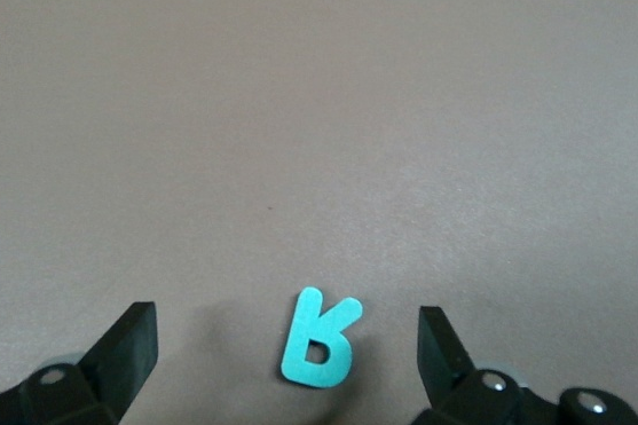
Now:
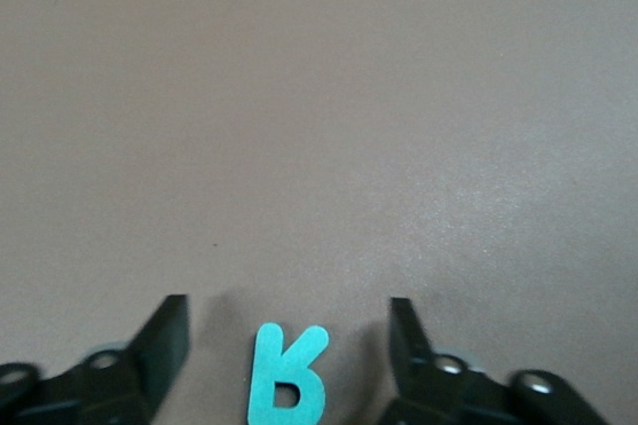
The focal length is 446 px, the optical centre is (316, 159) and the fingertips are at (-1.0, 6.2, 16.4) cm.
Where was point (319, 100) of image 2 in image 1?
[381, 94]
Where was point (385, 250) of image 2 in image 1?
[421, 243]
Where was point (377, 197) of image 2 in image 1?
[421, 195]
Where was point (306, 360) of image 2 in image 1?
[339, 326]
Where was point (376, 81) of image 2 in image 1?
[437, 88]
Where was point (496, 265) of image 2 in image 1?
[516, 276]
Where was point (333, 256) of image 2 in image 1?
[374, 239]
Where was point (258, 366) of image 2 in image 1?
[296, 322]
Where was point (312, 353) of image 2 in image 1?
[345, 321]
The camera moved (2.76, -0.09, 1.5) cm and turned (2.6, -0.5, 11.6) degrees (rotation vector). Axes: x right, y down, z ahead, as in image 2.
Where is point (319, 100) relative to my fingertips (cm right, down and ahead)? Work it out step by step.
Same point in image 1: (381, 94)
Lens distortion: small
With the camera's turn undone = (381, 94) rotated by (-2.6, 0.5, -11.6) degrees = (372, 102)
Shift in x = 372 - 319 = 53 px
Pixels from centre = 372 - 316 = 56 px
Depth = (focal length · move right - pixels from centre · move ahead) / shift = (446 · 2.76 - 56 · 1.5) / 53 = (1230.96 - 84) / 53 = 1146.96 / 53 = 21.6 cm
Right of the camera = (x - centre x) · depth / focal length = (319 - 316) · 21.6 / 446 = 0.1 cm
Down from the camera = (y - centre y) · depth / focal length = (100 - 159) · 21.6 / 446 = -2.9 cm
Offset = (right, down, depth) - fingertips = (0.1, -2.9, 21.6) - (-1.0, 6.2, 16.4) = (1.1, -9.1, 5.2) cm
Between the fingers? no
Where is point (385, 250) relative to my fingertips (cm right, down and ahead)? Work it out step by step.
Same point in image 1: (421, 243)
Lens distortion: small
With the camera's turn undone = (421, 243) rotated by (-2.6, 0.5, -11.6) degrees = (443, 241)
Shift in x = 443 - 385 = 58 px
Pixels from centre = 443 - 316 = 127 px
Depth = (focal length · move right - pixels from centre · move ahead) / shift = (446 · 2.76 - 127 · 1.5) / 58 = (1230.96 - 190.5) / 58 = 1040.46 / 58 = 17.9 cm
Right of the camera = (x - centre x) · depth / focal length = (385 - 316) · 17.9 / 446 = 2.8 cm
Down from the camera = (y - centre y) · depth / focal length = (250 - 159) · 17.9 / 446 = 3.7 cm
Offset = (right, down, depth) - fingertips = (2.8, 3.7, 17.9) - (-1.0, 6.2, 16.4) = (3.8, -2.5, 1.5) cm
Between the fingers? no
